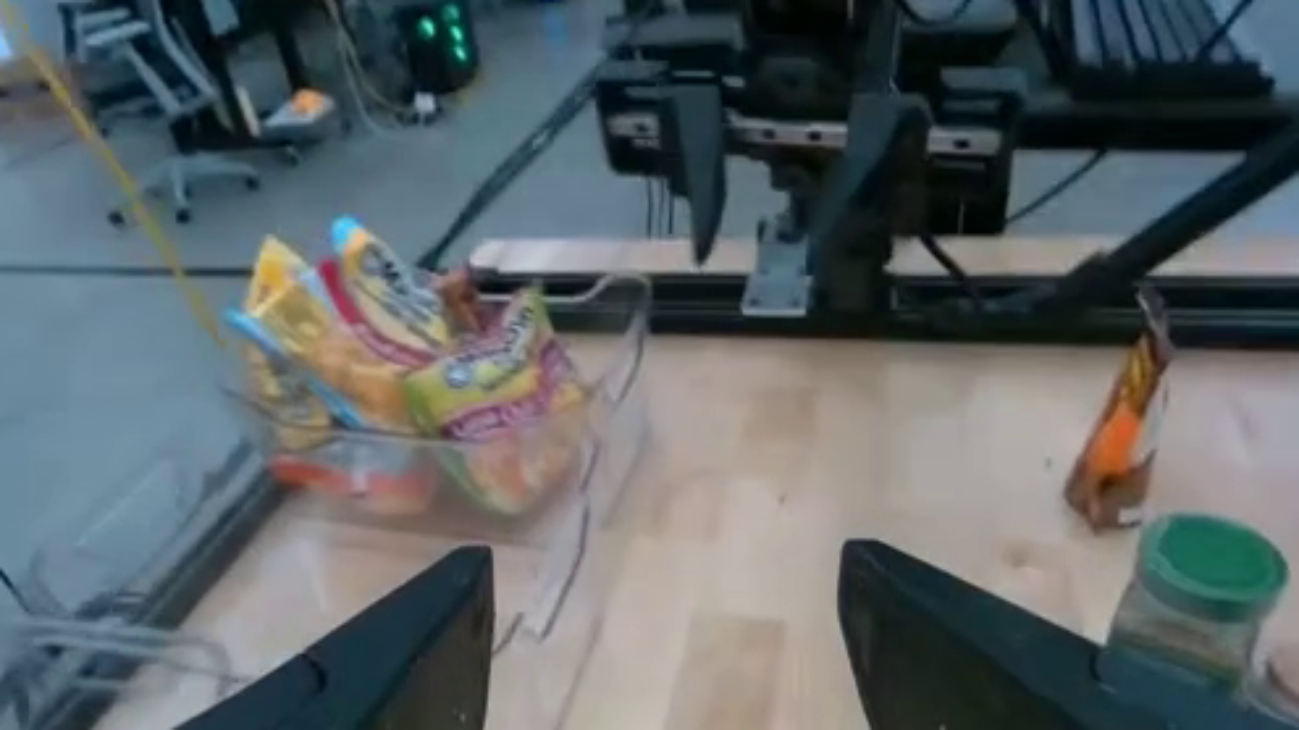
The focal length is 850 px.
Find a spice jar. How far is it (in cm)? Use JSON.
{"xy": [1208, 581], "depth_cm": 29.4}
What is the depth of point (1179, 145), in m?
0.782
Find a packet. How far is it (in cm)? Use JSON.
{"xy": [1108, 481], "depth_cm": 44.2}
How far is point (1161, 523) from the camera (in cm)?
31.8
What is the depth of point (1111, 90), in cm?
78.4
